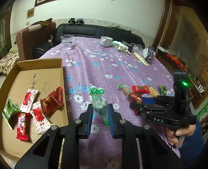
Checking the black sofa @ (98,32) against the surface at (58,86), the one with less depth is the surface at (58,86).
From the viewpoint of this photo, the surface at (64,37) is thirty-seven centimetres away.
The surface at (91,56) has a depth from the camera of thirty-six centimetres.
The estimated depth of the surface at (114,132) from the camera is seven centimetres.
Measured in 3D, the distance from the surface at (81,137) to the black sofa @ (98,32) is one hundred fifty-six centimetres.
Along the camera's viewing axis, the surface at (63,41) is thirty-six centimetres out.
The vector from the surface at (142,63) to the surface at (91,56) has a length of thirty-three centimetres.
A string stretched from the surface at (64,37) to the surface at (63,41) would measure four centimetres.
